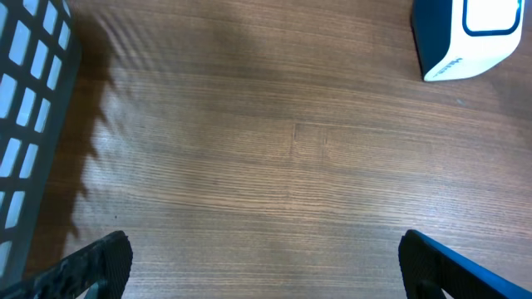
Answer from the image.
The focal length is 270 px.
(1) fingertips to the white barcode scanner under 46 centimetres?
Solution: Yes
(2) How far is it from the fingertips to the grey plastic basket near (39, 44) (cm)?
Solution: 22.0 centimetres
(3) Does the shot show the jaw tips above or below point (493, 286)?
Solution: Above
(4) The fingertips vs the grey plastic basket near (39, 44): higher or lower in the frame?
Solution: Lower
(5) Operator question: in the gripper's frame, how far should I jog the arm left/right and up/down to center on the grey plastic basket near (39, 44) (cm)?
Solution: Left 16.4 centimetres, then up 5.6 centimetres
